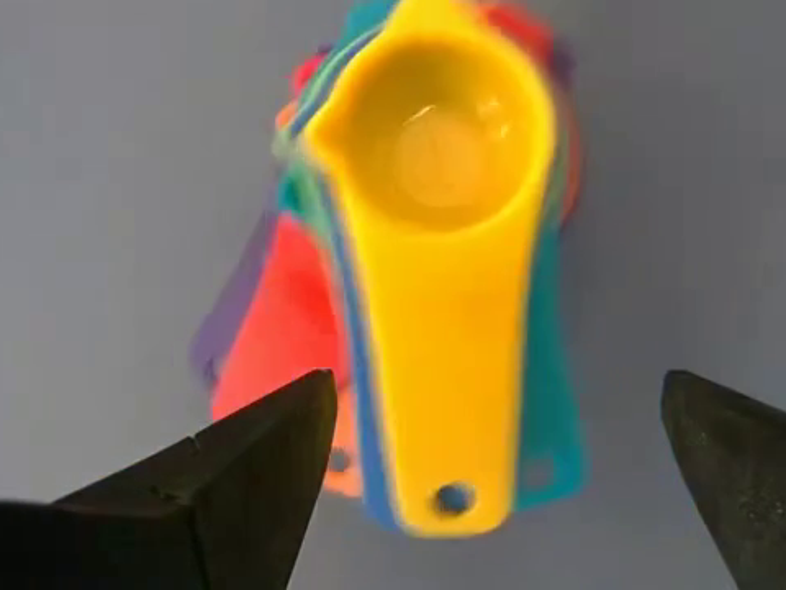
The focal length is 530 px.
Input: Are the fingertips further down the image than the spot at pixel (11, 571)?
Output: No.
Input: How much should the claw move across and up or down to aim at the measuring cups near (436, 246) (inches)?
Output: Approximately 0.5in to the left and 1.1in up.
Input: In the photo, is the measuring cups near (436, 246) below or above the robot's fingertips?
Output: In the photo, the measuring cups near (436, 246) is above the robot's fingertips.
